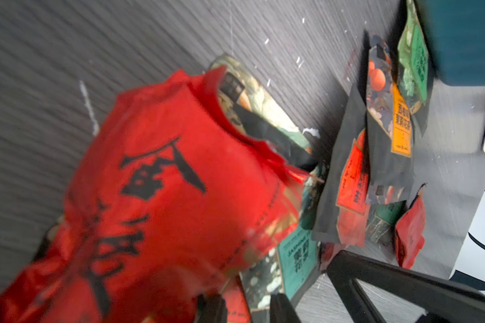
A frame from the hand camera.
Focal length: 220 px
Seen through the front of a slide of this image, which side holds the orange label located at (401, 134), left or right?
right
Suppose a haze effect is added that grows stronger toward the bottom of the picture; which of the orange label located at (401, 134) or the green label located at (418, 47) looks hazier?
the orange label
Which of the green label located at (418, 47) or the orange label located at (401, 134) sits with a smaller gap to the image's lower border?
the orange label
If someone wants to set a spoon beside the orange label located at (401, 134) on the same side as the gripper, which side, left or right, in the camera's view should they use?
left
